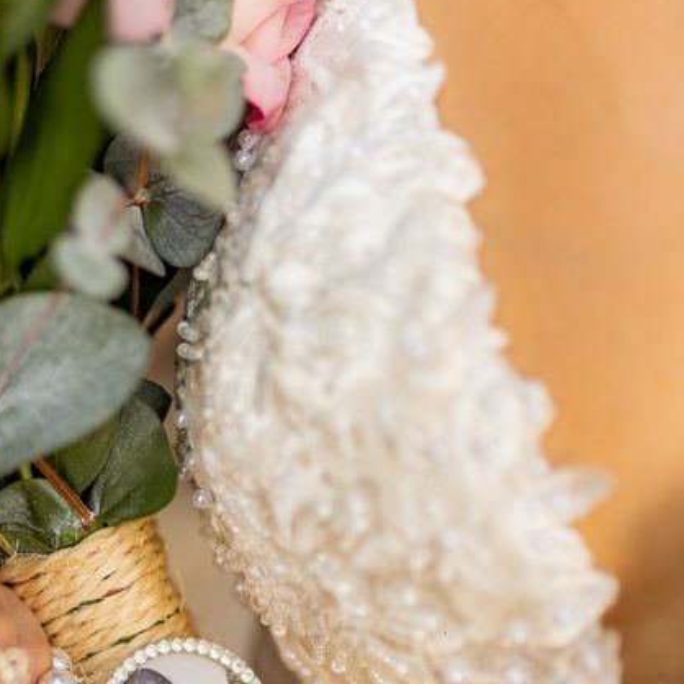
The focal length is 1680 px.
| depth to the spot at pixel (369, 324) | 0.32m |
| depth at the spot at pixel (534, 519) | 0.32m |
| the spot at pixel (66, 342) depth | 0.32m |
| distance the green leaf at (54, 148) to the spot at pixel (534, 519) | 0.11m |
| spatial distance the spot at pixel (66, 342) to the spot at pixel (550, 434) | 0.09m |
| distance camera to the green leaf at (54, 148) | 0.32m |
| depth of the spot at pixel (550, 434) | 0.32m |
